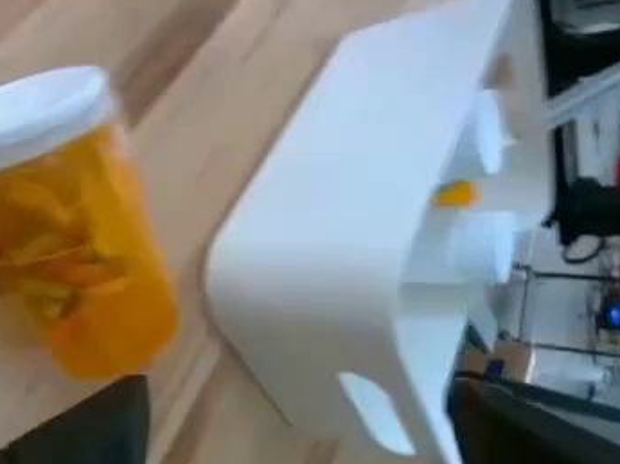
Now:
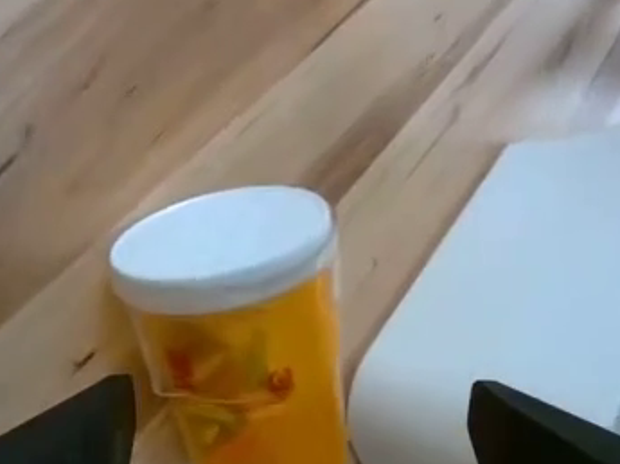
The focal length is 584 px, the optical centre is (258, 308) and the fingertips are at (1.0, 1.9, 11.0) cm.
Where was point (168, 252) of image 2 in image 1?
out of view
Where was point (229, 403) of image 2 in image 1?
[60, 279]
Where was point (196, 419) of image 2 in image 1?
[36, 299]
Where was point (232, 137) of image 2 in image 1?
[33, 29]
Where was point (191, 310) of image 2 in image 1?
out of view
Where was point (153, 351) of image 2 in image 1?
out of view
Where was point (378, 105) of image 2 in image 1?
out of view
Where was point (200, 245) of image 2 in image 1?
out of view
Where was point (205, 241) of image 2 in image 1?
out of view
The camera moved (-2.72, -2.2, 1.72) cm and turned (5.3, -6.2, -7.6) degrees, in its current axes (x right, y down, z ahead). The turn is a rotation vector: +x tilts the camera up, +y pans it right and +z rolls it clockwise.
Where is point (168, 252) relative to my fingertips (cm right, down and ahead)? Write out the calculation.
Match in image 1: out of view, so can't triangulate
Depth by eye: about 11.0 cm
Right of the camera = (x - centre x) * depth / focal length = (168 - 258) * 11.0 / 584 = -1.7 cm
Down from the camera = (y - centre y) * depth / focal length = (252 - 308) * 11.0 / 584 = -1.1 cm
Offset = (right, down, depth) - fingertips = (-1.7, -1.1, 11.0) - (1.0, 1.9, 11.0) = (-2.7, -3.0, 0.0) cm
Between the fingers? no
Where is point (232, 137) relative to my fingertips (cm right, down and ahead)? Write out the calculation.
Match in image 1: (33, 29)
Lens distortion: small
Corrected for the turn = (33, 29) rotated by (-5.3, 6.2, 7.6) degrees = (142, 79)
Shift in x = 142 - 232 = -90 px
Pixels from centre = 142 - 258 = -116 px
Depth = (focal length * move right - pixels from centre * move ahead) / shift = (584 * (-2.72) - (-116) * 1.72) / (-90) = (-1588.48 - (-199.52)) / (-90) = -1388.96 / (-90) = 15.4 cm
Right of the camera = (x - centre x) * depth / focal length = (232 - 258) * 15.4 / 584 = -0.7 cm
Down from the camera = (y - centre y) * depth / focal length = (137 - 308) * 15.4 / 584 = -4.5 cm
Offset = (right, down, depth) - fingertips = (-0.7, -4.5, 15.4) - (1.0, 1.9, 11.0) = (-1.7, -6.4, 4.4) cm
Between the fingers? no
